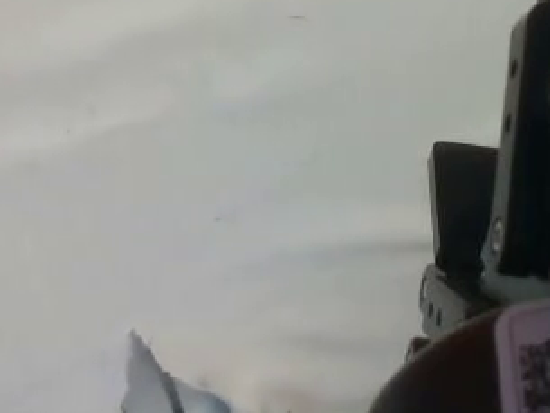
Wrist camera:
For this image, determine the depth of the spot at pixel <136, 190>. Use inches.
About 25.9in.

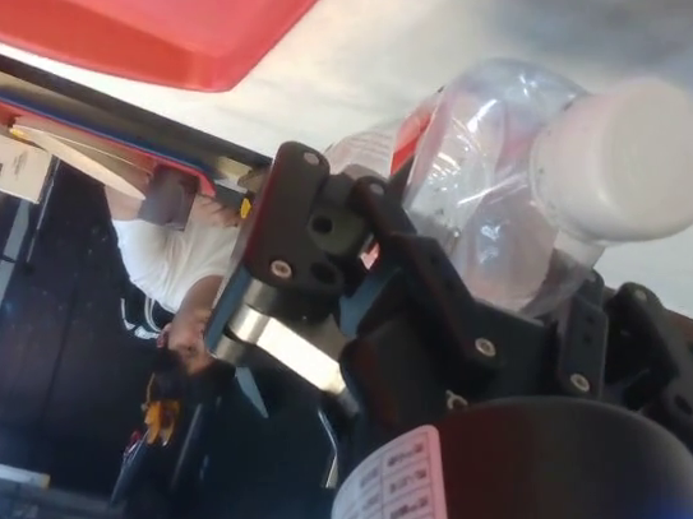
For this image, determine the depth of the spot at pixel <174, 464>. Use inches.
About 163.4in.

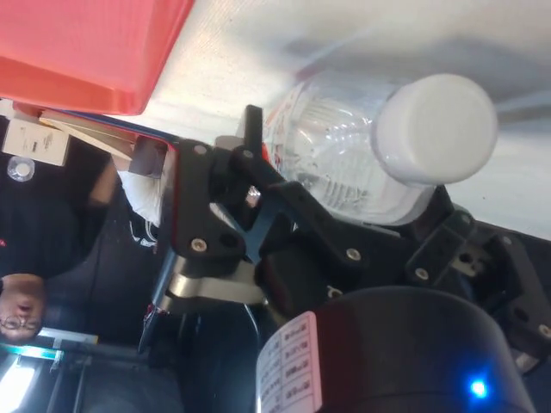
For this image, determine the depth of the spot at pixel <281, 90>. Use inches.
About 12.2in.

